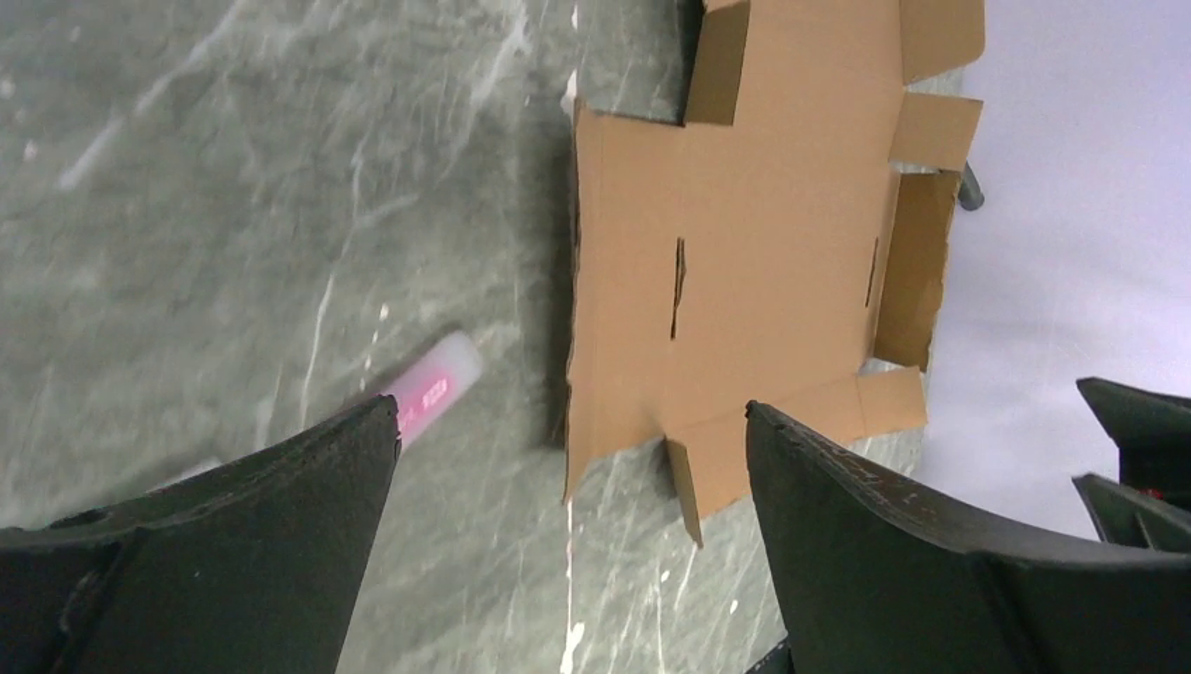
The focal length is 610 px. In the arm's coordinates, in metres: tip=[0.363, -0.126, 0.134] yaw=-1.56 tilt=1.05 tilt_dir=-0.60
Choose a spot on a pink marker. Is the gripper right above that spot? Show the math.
Pink marker: at (427, 389)
Spot straight below the gripper: (358, 361)
Gap right in the picture ≈ 0.022 m
Gap up in the picture ≈ -0.011 m
Picture right, in the arm's axes = (cos(yaw), sin(yaw)) = (cos(-1.56), sin(-1.56)) = (0.011, -1.000)
Picture up, in the arm's axes = (-sin(yaw), cos(yaw)) = (1.000, 0.011)
Move = gap right * picture right + gap up * picture up = 0.022 * (0.011, -1.000) + (-0.011) * (1.000, 0.011) = (-0.011, -0.022) m
Target = tip + move = (0.363, -0.126) + (-0.011, -0.022) = (0.352, -0.148) m
Distance to move = sqrt((-0.011)^2 + (-0.022)^2) = 0.025 m
Lined up (within 0.02 m)? 0.025 >= 0.02, so no
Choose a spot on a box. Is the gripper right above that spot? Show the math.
Box: at (763, 238)
Spot straight below the gripper: (358, 361)
Gap right in the picture ≈ 0.281 m
Gap up in the picture ≈ 0.063 m
Picture right, in the arm's axes = (cos(yaw), sin(yaw)) = (cos(-1.56), sin(-1.56)) = (0.011, -1.000)
Picture up, in the arm's axes = (-sin(yaw), cos(yaw)) = (1.000, 0.011)
Move = gap right * picture right + gap up * picture up = 0.281 * (0.011, -1.000) + 0.063 * (1.000, 0.011) = (0.066, -0.280) m
Target = tip + move = (0.363, -0.126) + (0.066, -0.280) = (0.429, -0.406) m
Distance to move = sqrt(0.066^2 + (-0.280)^2) = 0.288 m
Lined up (within 0.02 m)? 0.288 >= 0.02, so no
